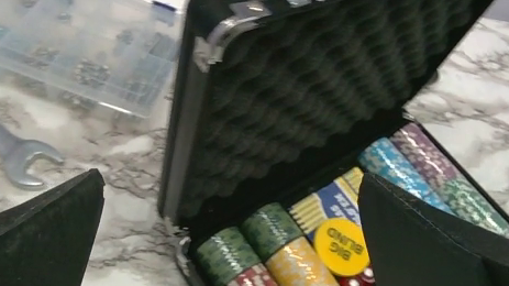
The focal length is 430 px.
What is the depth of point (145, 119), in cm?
42.5
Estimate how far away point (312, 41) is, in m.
0.246
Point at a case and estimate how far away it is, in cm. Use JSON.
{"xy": [302, 62], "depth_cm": 25.8}
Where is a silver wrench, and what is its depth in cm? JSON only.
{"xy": [17, 152], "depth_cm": 36.6}
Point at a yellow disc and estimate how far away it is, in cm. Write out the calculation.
Location: (339, 240)
Edges: (332, 219), (349, 275)
Size in pixels = sqrt((349 - 332)**2 + (275 - 219)**2) = 59 px
Actual size ~ 4.7 cm
Depth = focal length * actual size / size in pixels = 430 * 4.7 / 59 = 34.3 cm
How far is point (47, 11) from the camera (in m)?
0.428
